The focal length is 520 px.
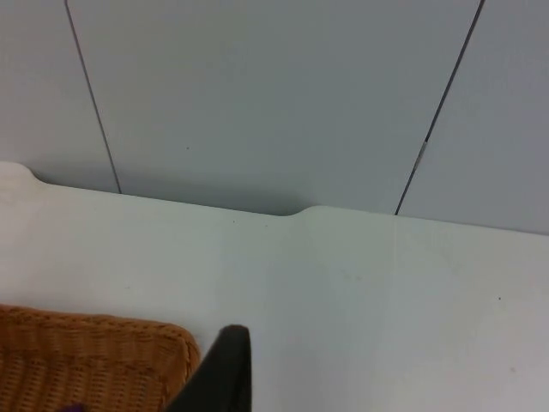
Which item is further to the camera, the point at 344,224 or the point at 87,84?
the point at 344,224

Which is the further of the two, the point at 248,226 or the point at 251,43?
the point at 248,226

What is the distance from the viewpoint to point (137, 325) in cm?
55.0

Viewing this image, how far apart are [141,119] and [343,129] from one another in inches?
9.97

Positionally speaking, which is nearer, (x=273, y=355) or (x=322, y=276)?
(x=273, y=355)

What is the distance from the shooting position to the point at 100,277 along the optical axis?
2.163ft

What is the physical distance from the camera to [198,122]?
0.650 m

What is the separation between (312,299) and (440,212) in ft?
0.744

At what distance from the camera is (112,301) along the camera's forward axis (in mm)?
639

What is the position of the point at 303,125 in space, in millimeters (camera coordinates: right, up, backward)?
(36, 115, -630)

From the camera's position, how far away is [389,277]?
0.683 meters

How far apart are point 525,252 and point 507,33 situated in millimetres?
337

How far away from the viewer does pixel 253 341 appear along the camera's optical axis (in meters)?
0.616

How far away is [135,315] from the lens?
629mm

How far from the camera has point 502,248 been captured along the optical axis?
72.3 centimetres

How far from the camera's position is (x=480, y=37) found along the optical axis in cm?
50.6

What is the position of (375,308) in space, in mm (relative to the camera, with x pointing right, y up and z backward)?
(127, -109, -652)

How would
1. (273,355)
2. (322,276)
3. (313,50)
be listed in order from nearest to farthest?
(313,50) < (273,355) < (322,276)

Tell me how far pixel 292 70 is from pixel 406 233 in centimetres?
29.4

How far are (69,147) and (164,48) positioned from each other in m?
0.241

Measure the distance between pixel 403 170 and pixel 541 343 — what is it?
0.266 metres

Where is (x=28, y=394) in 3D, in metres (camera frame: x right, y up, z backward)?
(-0.259, -0.184, -0.558)

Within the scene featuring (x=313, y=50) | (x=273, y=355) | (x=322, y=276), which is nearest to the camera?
(x=313, y=50)
